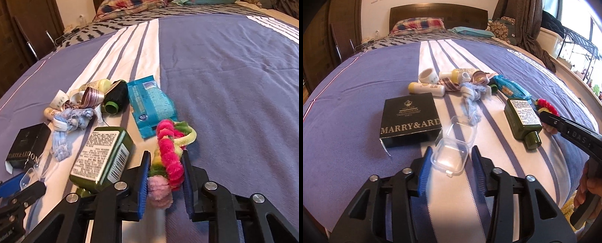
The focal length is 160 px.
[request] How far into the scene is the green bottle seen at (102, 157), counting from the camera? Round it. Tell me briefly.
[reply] 12 cm, roughly.
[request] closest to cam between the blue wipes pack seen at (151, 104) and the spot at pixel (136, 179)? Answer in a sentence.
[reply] Pretty sure it's the spot at pixel (136, 179).
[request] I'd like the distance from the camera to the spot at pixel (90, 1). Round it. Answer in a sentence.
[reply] It's about 137 cm away.
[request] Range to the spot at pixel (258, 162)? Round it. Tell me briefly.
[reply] Close to 11 cm.
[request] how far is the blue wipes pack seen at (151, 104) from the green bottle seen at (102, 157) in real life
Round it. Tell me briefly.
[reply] 7 cm or so.
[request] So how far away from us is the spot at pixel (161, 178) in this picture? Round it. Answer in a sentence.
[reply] It's about 10 cm away.
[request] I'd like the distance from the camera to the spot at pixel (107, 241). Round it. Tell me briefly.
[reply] 4 cm from the camera.
